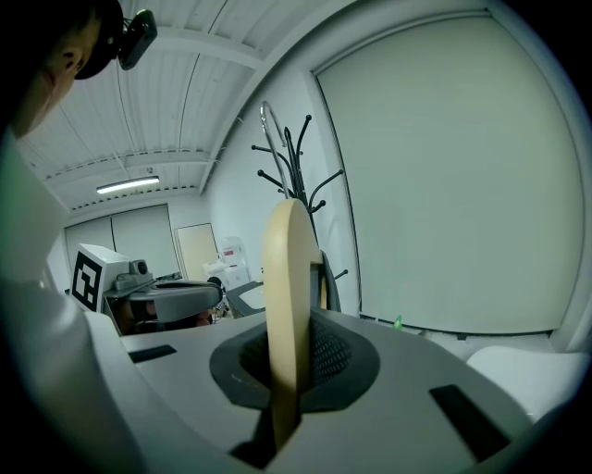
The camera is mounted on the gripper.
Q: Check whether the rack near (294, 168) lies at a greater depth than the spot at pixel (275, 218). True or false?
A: true
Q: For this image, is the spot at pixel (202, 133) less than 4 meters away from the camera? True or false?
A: true
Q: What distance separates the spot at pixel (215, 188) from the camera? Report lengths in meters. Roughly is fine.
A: 2.71
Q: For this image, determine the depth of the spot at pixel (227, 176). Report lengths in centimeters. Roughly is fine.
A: 205
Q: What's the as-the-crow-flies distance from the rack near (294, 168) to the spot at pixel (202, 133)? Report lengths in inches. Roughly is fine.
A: 88
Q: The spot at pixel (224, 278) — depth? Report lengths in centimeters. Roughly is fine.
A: 213
